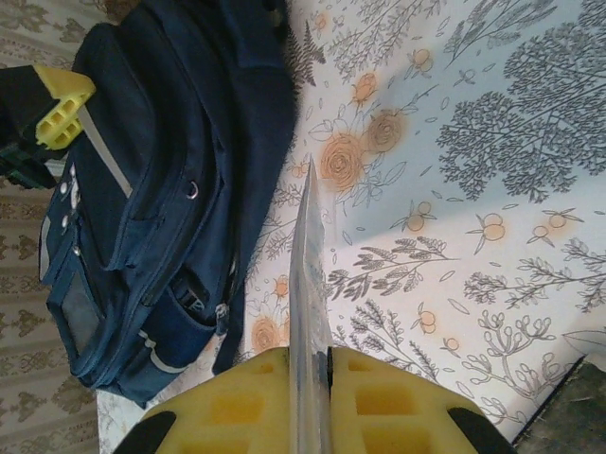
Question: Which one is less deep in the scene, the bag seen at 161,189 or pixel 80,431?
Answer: the bag seen at 161,189

